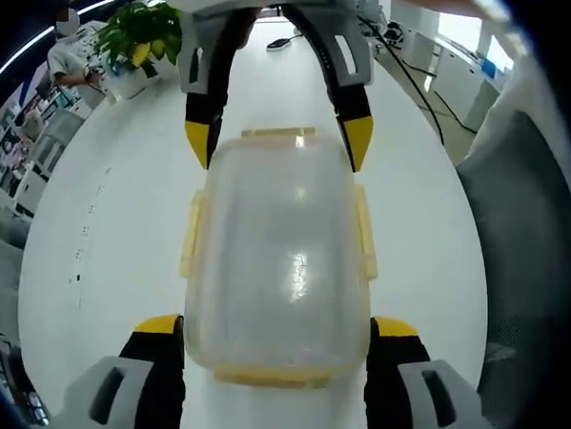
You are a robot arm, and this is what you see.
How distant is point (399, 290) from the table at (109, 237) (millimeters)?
Roughly 371mm
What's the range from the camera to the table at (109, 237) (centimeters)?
Roughly 20.8cm
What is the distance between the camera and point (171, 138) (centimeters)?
Roughly 28.6cm
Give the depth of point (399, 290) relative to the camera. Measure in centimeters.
Roughly 16.1cm
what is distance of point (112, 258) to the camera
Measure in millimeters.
Roughly 193mm
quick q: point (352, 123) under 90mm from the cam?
No
